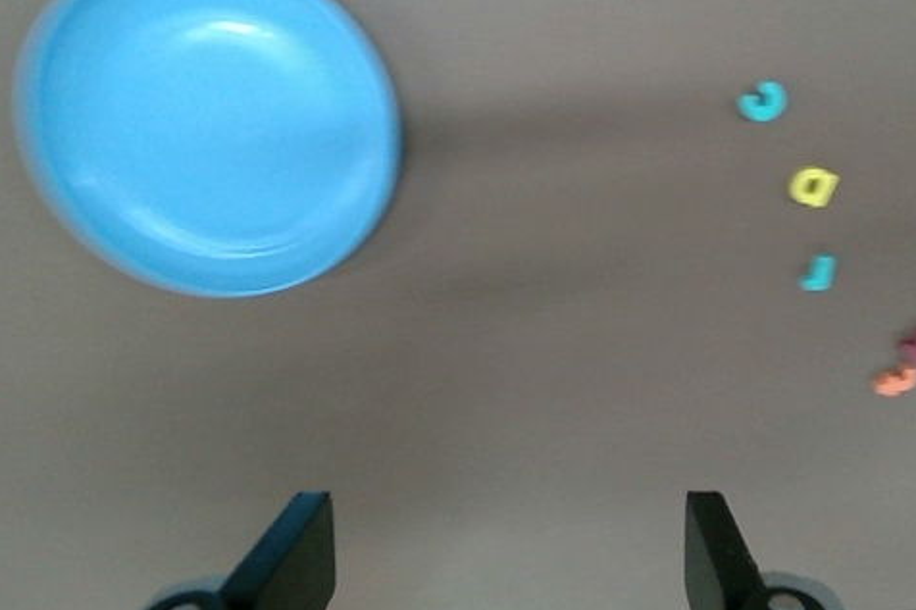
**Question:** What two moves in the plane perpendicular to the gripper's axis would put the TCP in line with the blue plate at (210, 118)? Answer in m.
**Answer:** 0.192 m to the left and 0.108 m up

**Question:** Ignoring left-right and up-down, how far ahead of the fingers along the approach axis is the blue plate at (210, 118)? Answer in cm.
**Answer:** roughly 27.9 cm

